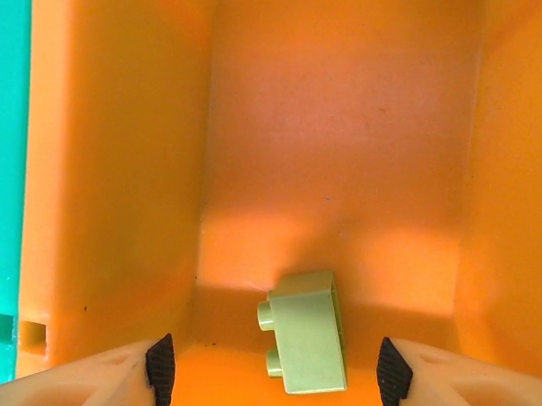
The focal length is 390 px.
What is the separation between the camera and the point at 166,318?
13.2 cm

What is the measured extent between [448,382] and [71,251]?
0.08 metres

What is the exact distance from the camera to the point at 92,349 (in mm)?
93

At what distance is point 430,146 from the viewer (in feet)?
0.46

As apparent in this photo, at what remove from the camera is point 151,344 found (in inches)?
3.37

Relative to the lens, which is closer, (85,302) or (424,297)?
(85,302)

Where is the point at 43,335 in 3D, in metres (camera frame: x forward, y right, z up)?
(0.082, -0.049, -0.029)

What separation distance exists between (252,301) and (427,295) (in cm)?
6.6

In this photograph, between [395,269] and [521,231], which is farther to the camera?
[395,269]

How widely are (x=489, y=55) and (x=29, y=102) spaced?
0.435 feet

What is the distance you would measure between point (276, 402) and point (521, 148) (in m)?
0.10

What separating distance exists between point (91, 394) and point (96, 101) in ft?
0.20

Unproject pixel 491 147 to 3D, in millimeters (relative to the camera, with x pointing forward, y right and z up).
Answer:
(117, 68, 17)

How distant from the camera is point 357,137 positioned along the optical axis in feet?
0.47

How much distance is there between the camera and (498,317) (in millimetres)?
101

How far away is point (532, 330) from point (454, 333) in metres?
0.05

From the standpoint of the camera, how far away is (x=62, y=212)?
81 millimetres

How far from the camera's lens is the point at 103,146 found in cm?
9.1

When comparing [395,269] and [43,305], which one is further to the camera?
[395,269]

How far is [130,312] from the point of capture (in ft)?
0.36

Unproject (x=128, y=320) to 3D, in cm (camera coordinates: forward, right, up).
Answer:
(10.8, -4.1, -3.4)
